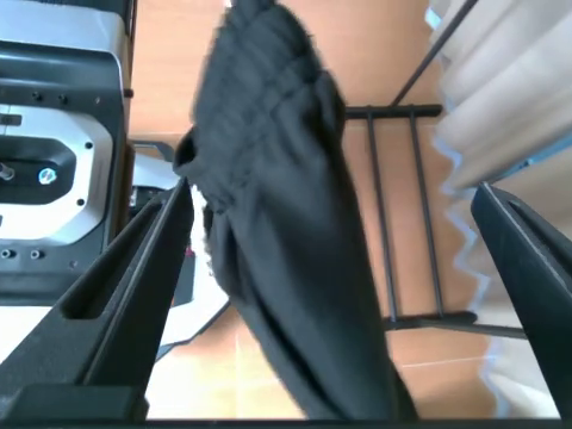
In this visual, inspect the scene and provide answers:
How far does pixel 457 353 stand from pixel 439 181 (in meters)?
0.56

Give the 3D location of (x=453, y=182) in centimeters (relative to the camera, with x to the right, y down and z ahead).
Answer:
(57.4, -10.8, 127.7)

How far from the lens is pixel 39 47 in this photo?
1.337 feet

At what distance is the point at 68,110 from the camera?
1.371 feet

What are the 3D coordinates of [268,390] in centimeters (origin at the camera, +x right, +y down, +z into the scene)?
(-5.1, 52.7, 114.3)

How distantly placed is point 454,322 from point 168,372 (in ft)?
2.91

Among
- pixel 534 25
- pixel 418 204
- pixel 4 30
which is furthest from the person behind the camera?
pixel 418 204

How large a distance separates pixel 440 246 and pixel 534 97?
522 mm

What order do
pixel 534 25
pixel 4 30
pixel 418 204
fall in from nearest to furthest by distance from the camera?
pixel 4 30 < pixel 534 25 < pixel 418 204

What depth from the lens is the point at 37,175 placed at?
0.41 m

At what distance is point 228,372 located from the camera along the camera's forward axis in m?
1.15

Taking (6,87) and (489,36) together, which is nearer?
(6,87)

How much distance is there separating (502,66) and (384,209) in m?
0.54

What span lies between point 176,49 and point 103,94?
3.238 ft

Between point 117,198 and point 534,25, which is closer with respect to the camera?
point 117,198

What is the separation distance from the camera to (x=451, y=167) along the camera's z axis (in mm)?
1286

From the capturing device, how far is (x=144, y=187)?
39.67 inches

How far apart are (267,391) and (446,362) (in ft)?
1.85

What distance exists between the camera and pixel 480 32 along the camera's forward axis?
110.5 centimetres

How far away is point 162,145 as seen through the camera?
1.04m

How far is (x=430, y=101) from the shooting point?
1.32 m

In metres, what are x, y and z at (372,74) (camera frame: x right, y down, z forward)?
(0.307, -0.496, 1.334)

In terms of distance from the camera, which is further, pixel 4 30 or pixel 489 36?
pixel 489 36
